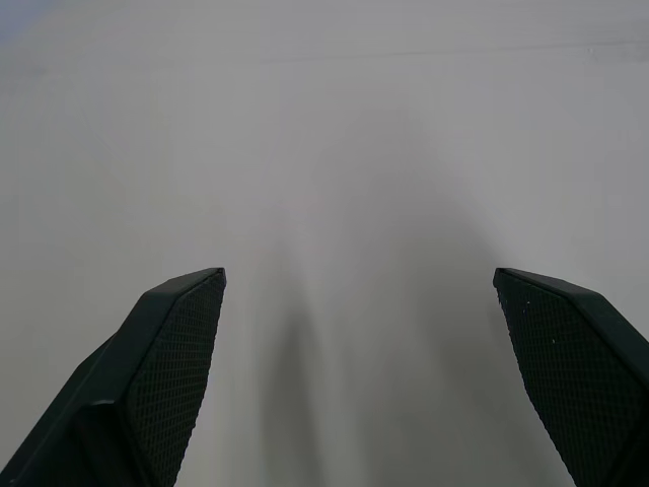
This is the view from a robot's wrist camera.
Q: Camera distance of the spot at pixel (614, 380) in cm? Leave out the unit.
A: 6.0
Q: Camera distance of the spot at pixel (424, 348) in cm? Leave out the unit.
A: 12.2
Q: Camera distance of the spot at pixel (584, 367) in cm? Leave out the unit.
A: 6.7
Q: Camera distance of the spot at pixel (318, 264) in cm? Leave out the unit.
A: 14.3
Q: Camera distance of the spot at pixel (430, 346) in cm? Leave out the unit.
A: 12.2
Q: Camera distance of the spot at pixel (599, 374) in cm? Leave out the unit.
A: 6.3
